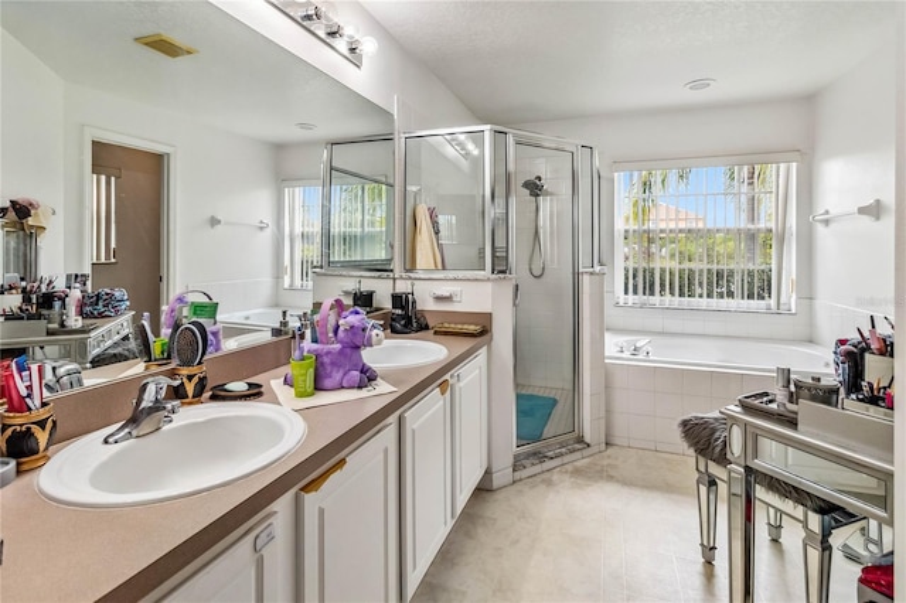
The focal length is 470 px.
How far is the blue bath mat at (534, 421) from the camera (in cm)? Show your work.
Edge pixels: (532, 393), (532, 442)
Actual span ≈ 32.0 cm
Span in pixels = 442 - 393 = 49 px
Depth = focal length × actual span / span in pixels = 470 × 32.0 / 49 = 306.9 cm
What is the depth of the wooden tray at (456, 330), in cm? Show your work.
Edge pixels: (432, 328), (486, 331)
Actual span ≈ 28.7 cm
Span in pixels = √((486 - 432)² + (331 - 328)²) = 54 px
Depth = focal length × actual span / span in pixels = 470 × 28.7 / 54 = 249.8 cm
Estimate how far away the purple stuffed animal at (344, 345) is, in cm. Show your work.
Edge pixels: (337, 299), (337, 390)
Actual span ≈ 28.5 cm
Span in pixels = 390 - 299 = 91 px
Depth = focal length × actual span / span in pixels = 470 × 28.5 / 91 = 147.2 cm
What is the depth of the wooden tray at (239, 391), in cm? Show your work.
Edge pixels: (210, 391), (263, 389)
Actual span ≈ 14.9 cm
Span in pixels = √((263 - 210)² + (391 - 389)²) = 53 px
Depth = focal length × actual span / span in pixels = 470 × 14.9 / 53 = 132.1 cm
